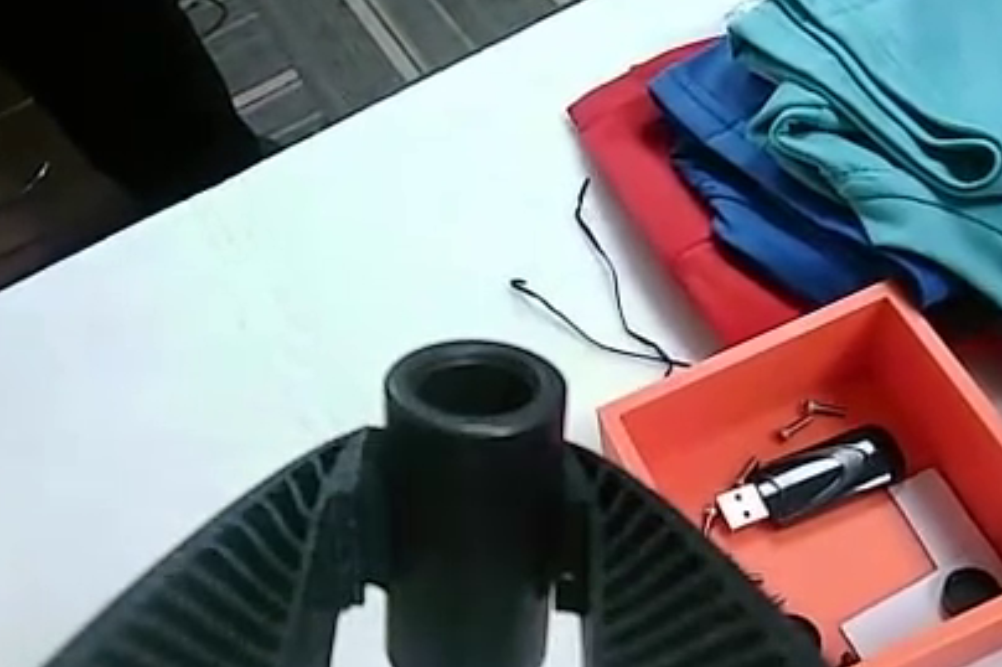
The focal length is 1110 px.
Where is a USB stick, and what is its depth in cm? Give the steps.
Location: (804, 472)
Edge pixels: (720, 516), (896, 448)
Size in pixels = sqrt((896 - 720)^2 + (516 - 448)^2) = 189 px
Real size: about 5.8 cm
Distance = focal length * real size / size in pixels = 1110 * 5.8 / 189 = 34.1 cm
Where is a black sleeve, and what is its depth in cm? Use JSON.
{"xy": [474, 571], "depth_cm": 13.0}
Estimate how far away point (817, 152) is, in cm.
35.1
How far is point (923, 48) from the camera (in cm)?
36.1
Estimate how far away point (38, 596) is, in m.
0.380
